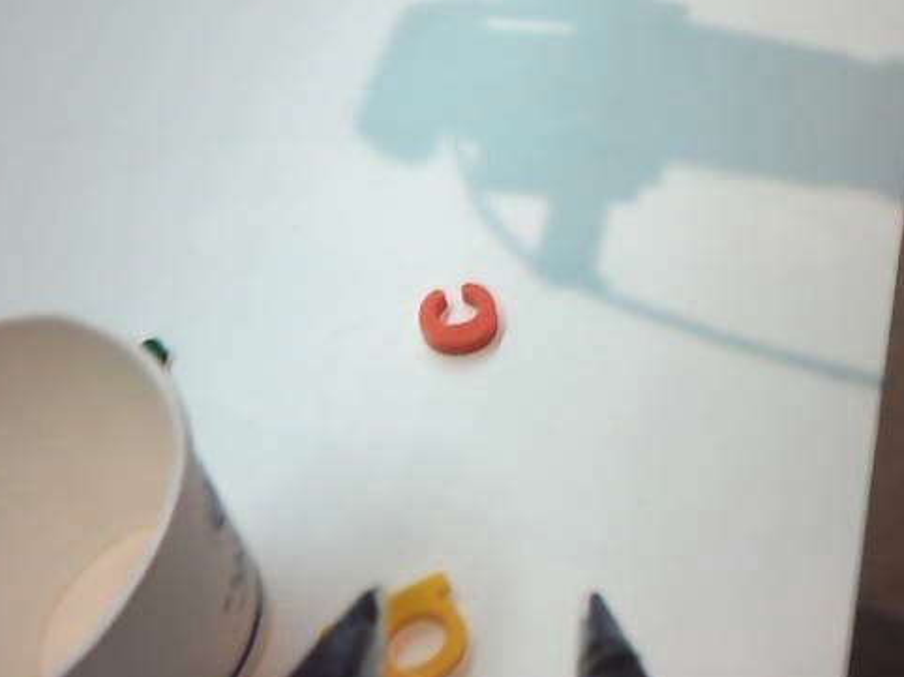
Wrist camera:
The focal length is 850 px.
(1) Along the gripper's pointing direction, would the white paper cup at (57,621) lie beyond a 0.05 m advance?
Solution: yes
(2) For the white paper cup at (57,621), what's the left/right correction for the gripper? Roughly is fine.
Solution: 0.11 m to the left
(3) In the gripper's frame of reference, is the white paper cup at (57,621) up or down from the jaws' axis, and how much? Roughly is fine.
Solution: 0.09 m down
